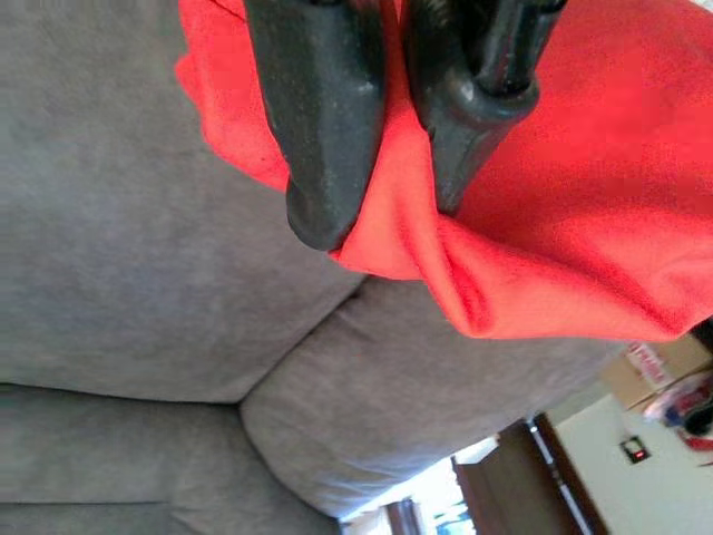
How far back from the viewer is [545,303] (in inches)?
2.98

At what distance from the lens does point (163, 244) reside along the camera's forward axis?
388 millimetres

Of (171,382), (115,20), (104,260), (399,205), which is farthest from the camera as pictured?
(171,382)

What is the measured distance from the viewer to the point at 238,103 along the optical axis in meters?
0.091

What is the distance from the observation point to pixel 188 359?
1.721ft

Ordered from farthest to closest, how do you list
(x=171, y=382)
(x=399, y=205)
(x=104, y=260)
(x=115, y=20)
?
(x=171, y=382) > (x=104, y=260) > (x=115, y=20) > (x=399, y=205)

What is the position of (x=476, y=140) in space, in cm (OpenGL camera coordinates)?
(1.6, 1.7, -5.9)

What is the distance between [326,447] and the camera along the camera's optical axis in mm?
583

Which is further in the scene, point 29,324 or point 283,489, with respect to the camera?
point 283,489

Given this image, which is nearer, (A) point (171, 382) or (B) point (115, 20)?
(B) point (115, 20)

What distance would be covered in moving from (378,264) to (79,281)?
16.21 inches

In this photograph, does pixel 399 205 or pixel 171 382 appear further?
pixel 171 382

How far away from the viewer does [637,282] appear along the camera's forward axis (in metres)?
0.089

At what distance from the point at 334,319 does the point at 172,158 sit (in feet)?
0.865

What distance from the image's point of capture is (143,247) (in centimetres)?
38.6

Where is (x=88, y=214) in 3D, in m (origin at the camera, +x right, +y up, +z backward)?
(-0.218, 0.041, -0.352)

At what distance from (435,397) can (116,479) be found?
0.391 m

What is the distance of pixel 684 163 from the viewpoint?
10.3cm

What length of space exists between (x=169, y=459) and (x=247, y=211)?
0.374m

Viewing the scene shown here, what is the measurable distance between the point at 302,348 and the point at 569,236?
49.9 cm

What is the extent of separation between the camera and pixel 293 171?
66 mm

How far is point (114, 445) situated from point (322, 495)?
11.61 inches

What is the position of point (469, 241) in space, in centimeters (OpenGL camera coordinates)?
(1.8, 0.4, -7.1)
